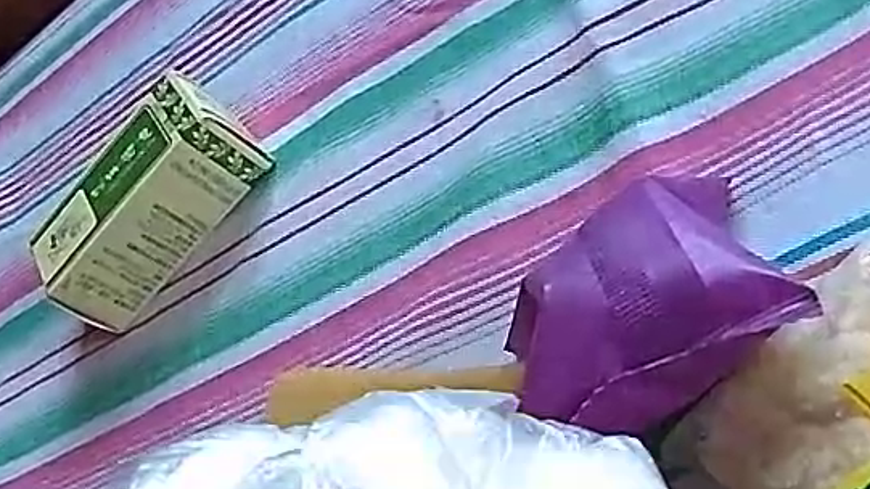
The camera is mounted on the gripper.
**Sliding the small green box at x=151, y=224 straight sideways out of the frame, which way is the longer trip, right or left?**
right

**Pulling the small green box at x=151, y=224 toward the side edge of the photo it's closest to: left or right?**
left

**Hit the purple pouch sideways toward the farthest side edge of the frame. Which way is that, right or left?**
left

